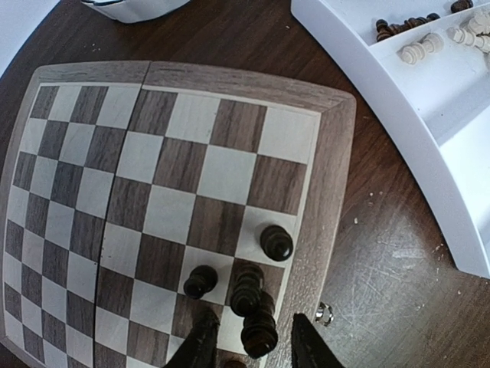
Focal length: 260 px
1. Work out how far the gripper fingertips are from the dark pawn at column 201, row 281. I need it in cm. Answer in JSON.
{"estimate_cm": 3.9}
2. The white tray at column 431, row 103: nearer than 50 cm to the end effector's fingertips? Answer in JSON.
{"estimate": true}
